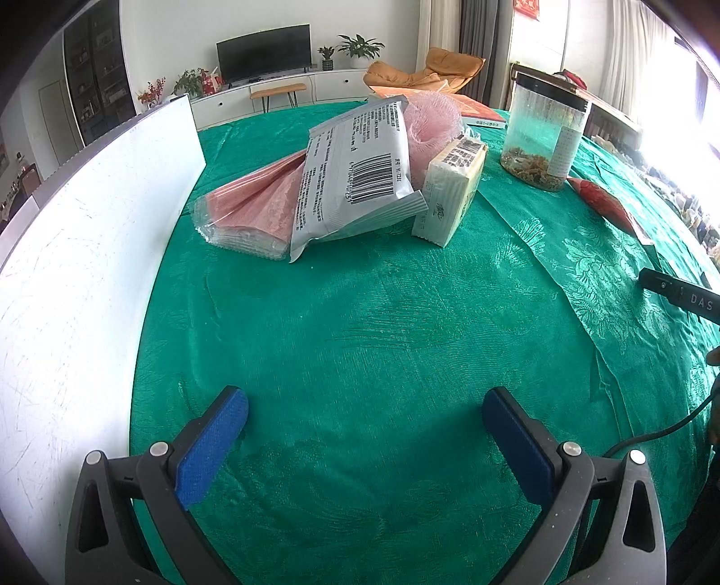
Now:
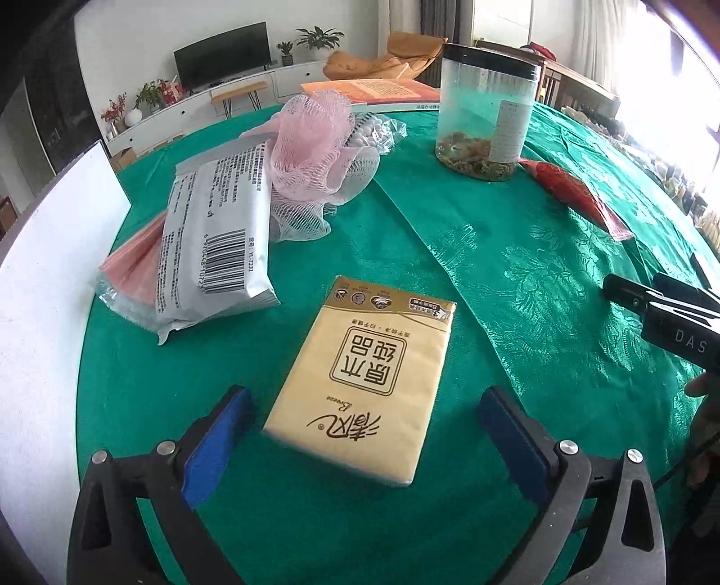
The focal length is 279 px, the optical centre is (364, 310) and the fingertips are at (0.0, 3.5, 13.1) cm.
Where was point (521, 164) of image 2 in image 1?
[568, 181]
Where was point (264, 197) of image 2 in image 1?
[404, 135]
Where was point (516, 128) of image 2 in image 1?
[570, 149]
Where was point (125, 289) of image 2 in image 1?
[235, 220]
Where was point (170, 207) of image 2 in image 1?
[310, 152]
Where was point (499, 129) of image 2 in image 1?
[557, 149]
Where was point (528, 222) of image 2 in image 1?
[577, 224]
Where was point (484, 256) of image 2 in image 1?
[551, 241]
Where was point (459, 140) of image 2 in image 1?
[519, 154]
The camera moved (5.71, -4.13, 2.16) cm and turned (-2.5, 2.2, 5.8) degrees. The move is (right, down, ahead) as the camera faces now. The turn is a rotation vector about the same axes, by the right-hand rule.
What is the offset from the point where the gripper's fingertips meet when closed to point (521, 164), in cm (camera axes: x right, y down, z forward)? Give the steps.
Same point in image 1: (568, 181)
Lens distortion: too large to triangulate
Estimated depth ≈ 21.0 cm
Right of the camera ≈ 15.2 cm
Down from the camera ≈ -14.1 cm
Offset = (right, down, depth) - fingertips = (15.2, -14.1, 21.0) - (0.0, 3.5, 13.1) = (15.2, -17.6, 7.9) cm
If I closed now, would that point be between the fingertips? no
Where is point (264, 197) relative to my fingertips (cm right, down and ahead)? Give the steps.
Same point in image 1: (404, 135)
Lens distortion: too large to triangulate
Estimated depth ≈ 12.9 cm
Right of the camera ≈ -5.2 cm
Down from the camera ≈ -5.9 cm
Offset = (right, down, depth) - fingertips = (-5.2, -5.9, 12.9) - (0.0, 3.5, 13.1) = (-5.2, -9.4, -0.2) cm
If I closed now, would that point be between the fingertips? no
